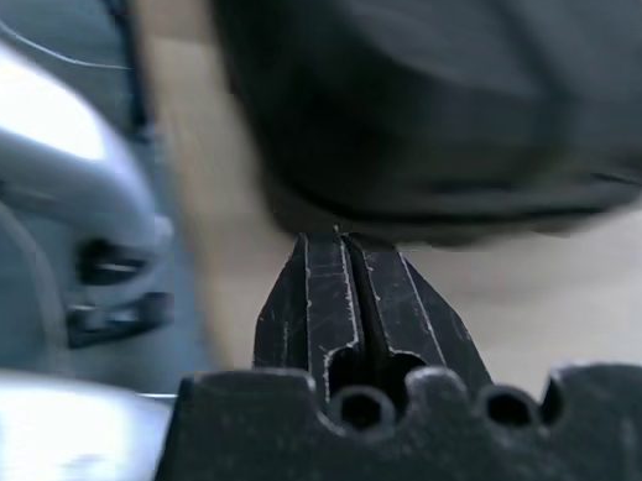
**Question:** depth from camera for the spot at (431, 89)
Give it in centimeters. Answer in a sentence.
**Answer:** The distance from the camera to the spot at (431, 89) is 11.7 cm.

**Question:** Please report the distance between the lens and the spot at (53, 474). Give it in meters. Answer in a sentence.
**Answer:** The spot at (53, 474) appears at a camera distance of 0.283 m.

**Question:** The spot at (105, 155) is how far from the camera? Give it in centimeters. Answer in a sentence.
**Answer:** The spot at (105, 155) appears at a camera distance of 43.9 cm.

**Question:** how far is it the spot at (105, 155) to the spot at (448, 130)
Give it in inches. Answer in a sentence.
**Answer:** Going straight from the spot at (105, 155) to the spot at (448, 130) covers 15.5 in.

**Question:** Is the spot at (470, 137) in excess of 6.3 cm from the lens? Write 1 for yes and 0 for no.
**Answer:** 1

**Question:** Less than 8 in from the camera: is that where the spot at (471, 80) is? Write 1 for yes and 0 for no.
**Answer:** 1

